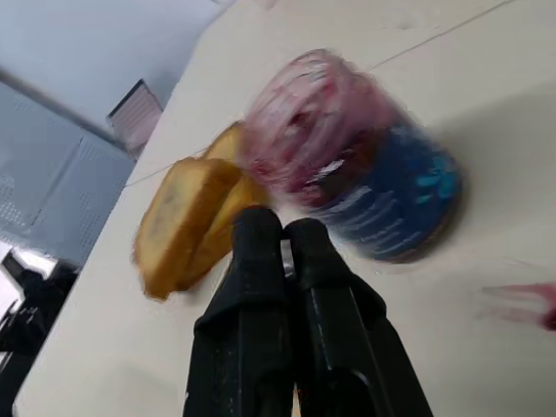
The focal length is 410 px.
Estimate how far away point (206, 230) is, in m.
0.298
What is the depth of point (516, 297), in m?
0.131
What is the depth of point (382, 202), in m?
0.145
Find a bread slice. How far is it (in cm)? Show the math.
Location: (195, 189)
Edge pixels: (143, 280), (212, 158)
Size in pixels = sqrt((212 - 143)**2 + (280 - 158)**2) = 140 px
Real size ~ 10.5 cm
Distance from the camera = focal length * real size / size in pixels = 410 * 10.5 / 140 = 30.8 cm
